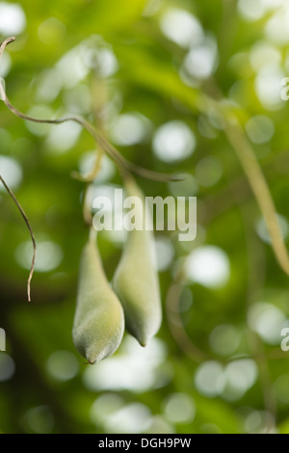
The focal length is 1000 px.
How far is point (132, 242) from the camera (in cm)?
63.8
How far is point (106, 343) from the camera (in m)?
0.555
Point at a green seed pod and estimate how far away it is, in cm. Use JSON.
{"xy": [138, 279], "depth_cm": 60.4}
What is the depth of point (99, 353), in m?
0.550
